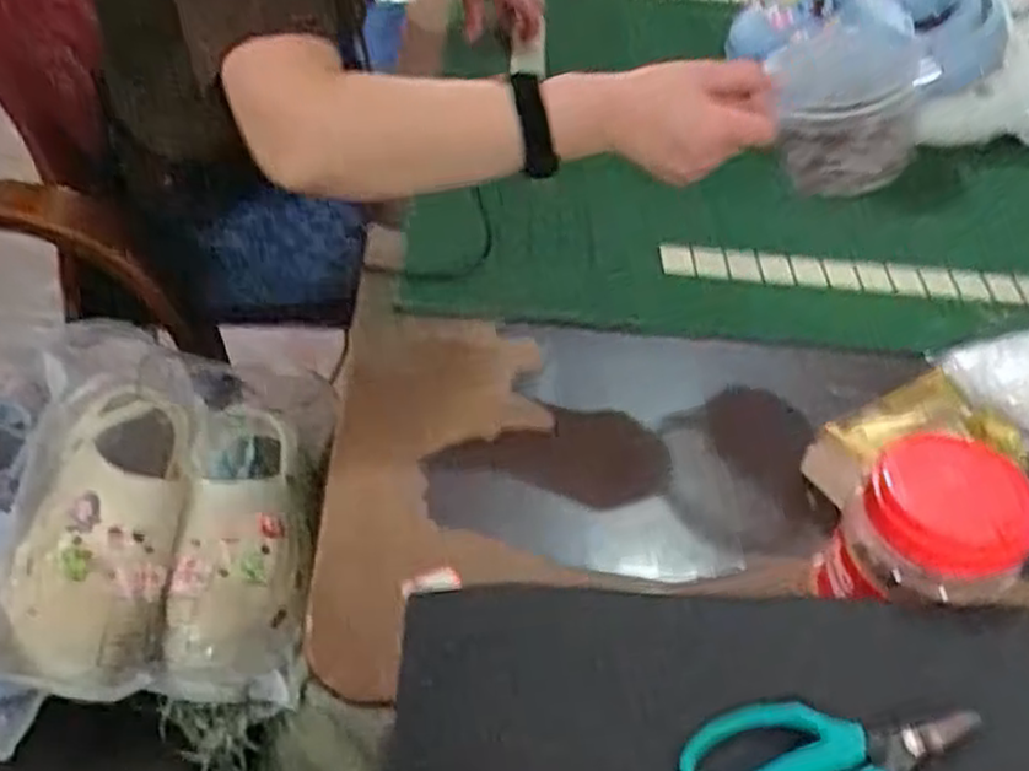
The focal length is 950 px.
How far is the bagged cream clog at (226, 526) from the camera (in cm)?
81.1
